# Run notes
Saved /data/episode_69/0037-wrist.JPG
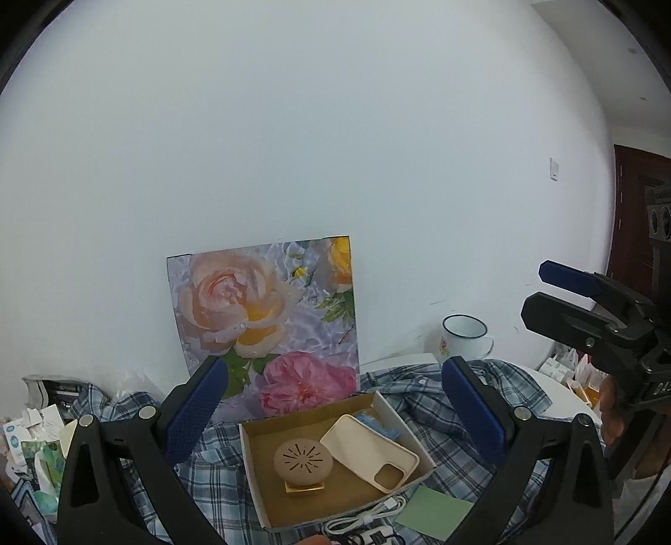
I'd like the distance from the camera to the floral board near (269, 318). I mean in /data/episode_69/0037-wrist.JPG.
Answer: approx. 392 millimeters
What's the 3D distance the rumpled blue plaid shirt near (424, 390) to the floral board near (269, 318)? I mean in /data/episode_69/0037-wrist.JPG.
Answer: approx. 291 millimeters
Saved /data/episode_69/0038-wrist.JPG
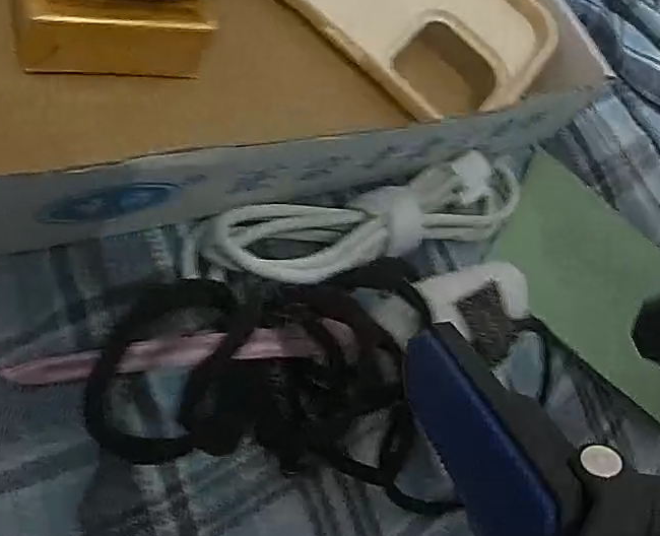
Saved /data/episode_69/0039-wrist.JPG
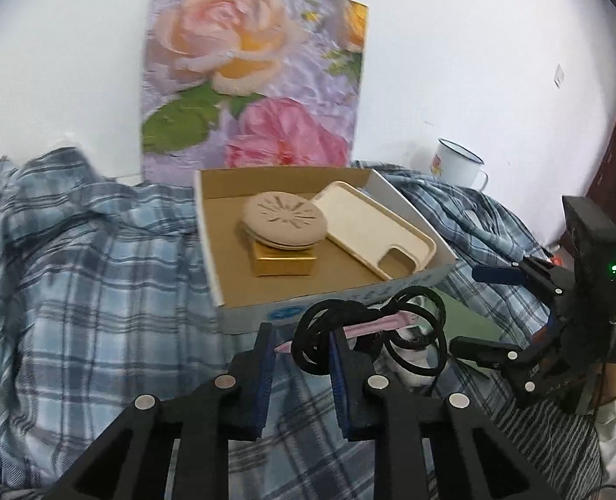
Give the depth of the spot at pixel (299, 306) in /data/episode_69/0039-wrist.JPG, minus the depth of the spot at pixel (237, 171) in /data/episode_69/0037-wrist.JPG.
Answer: -160 millimeters
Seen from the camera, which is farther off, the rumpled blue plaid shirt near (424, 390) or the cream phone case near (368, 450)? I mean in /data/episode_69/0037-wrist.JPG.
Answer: the rumpled blue plaid shirt
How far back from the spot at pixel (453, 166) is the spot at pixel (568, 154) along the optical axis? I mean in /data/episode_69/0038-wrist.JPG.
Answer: approx. 55 millimeters
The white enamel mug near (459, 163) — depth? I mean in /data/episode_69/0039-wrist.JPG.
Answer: approx. 434 millimeters
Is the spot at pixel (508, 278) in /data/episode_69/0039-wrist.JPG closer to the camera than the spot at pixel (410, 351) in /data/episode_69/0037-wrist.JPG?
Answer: yes
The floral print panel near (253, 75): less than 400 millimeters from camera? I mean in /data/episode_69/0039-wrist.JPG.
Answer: yes
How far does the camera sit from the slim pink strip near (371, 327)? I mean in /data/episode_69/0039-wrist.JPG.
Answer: approx. 128 millimeters
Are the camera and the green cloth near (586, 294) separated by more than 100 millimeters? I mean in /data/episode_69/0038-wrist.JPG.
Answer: yes
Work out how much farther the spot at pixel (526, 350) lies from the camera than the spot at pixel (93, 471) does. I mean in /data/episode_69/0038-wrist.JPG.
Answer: approx. 74 millimeters
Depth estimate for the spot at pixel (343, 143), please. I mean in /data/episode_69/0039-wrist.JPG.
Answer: approx. 373 millimeters
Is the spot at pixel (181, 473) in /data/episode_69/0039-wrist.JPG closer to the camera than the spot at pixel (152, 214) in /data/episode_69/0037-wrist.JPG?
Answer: yes
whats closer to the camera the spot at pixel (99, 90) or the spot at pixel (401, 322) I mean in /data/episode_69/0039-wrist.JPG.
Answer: the spot at pixel (401, 322)
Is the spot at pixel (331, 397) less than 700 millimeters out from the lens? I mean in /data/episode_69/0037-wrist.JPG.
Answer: yes
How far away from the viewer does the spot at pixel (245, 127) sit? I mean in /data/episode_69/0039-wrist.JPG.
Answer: approx. 312 millimeters
